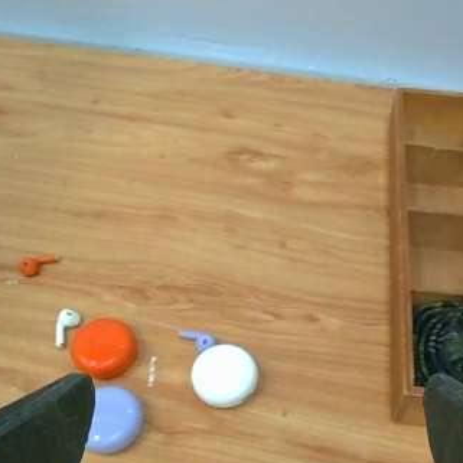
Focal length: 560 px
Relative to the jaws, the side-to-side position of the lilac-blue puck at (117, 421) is 10.8 cm to the left.
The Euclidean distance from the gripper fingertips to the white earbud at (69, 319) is 34.3 cm.
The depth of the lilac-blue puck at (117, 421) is 39.1 cm.
